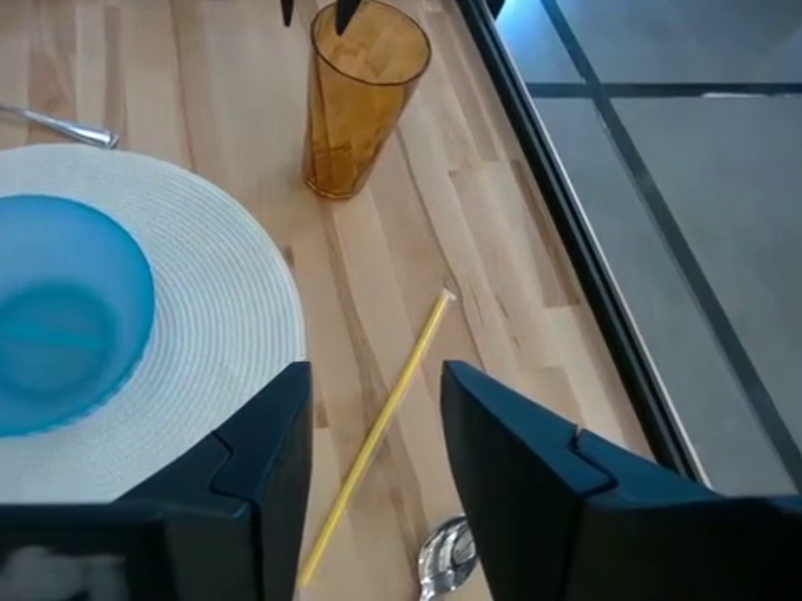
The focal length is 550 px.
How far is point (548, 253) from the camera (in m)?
0.537
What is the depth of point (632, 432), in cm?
47.2
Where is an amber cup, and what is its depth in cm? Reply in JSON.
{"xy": [367, 61], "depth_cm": 43.5}
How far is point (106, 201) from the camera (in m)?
0.472
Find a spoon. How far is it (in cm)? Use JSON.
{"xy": [449, 553], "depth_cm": 40.0}
